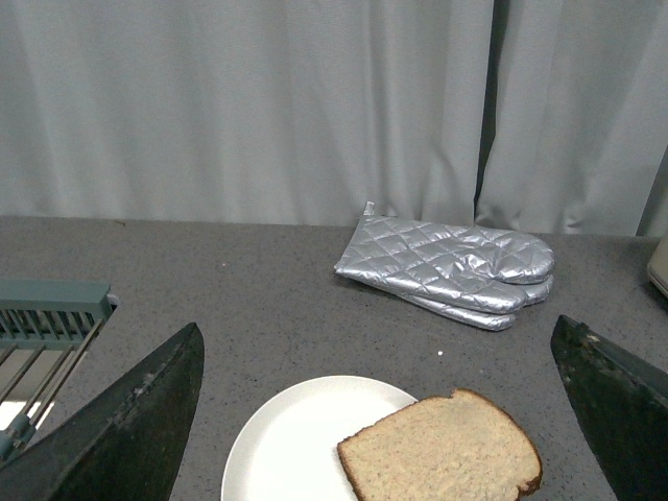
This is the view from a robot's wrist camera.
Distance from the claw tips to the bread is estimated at 0.267 m.
